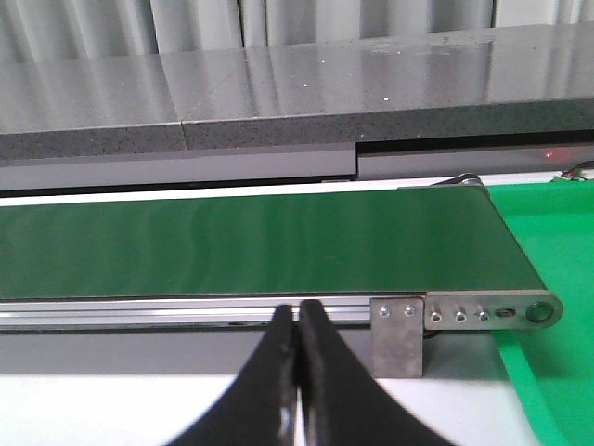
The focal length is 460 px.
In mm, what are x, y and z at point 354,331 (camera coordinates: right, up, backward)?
(42, -83, -321)

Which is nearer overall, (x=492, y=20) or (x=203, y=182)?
(x=203, y=182)

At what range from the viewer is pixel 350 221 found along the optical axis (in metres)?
0.37

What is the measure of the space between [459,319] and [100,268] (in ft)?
0.84

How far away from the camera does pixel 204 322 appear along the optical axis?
0.31 meters

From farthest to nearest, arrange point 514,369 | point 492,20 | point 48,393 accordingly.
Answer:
point 492,20 → point 48,393 → point 514,369

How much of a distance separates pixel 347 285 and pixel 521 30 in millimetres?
952

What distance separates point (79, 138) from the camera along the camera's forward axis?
61.0 centimetres

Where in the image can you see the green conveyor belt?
[251, 242]

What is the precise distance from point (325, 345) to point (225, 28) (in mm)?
1176

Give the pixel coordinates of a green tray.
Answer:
[547, 242]

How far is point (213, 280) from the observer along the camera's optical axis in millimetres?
318

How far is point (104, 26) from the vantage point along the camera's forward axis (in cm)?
119.6

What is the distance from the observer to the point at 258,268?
32.5cm

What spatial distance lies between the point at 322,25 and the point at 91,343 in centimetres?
100.2

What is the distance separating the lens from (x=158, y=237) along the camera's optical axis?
377mm

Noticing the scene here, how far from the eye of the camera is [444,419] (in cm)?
28.7

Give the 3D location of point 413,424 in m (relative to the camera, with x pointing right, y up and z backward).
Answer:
(0.017, -0.030, -0.065)

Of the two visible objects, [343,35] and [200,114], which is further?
[343,35]
